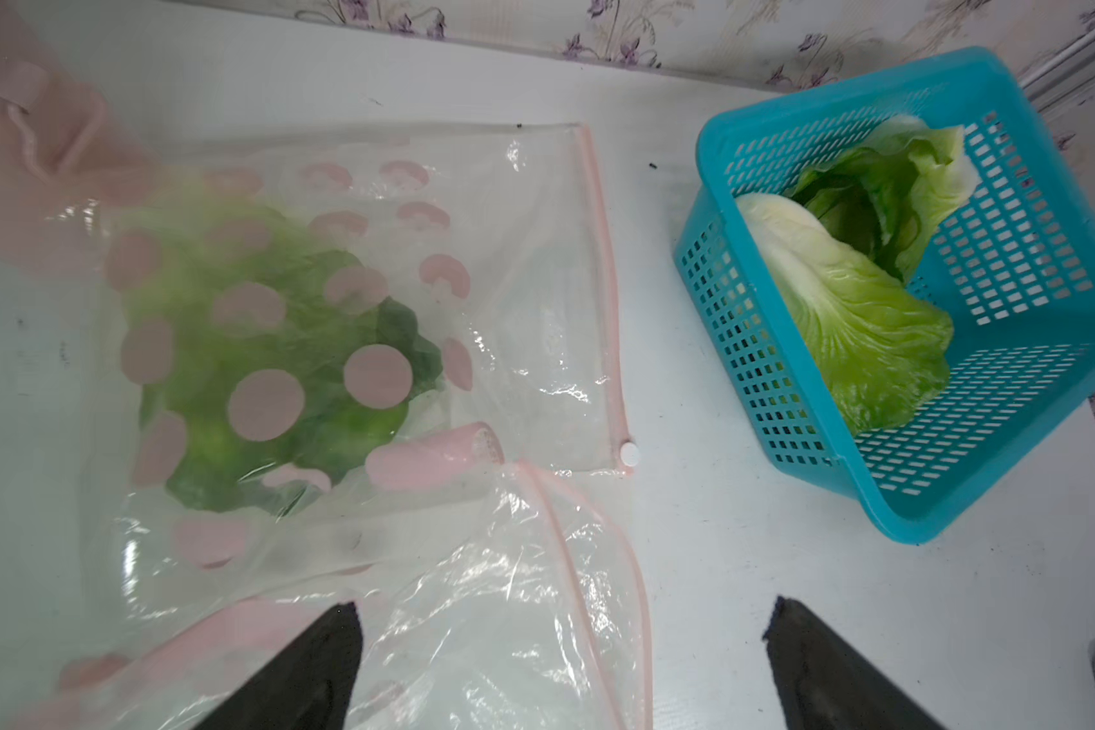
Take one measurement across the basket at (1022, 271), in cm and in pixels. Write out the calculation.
True span ≈ 26.7 cm
Edges: (806, 91), (1002, 474)
Apparent span = √((1002 − 806)² + (474 − 91)²) = 430 px
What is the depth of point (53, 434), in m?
0.231
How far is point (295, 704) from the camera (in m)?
0.074
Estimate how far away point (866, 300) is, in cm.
29.1
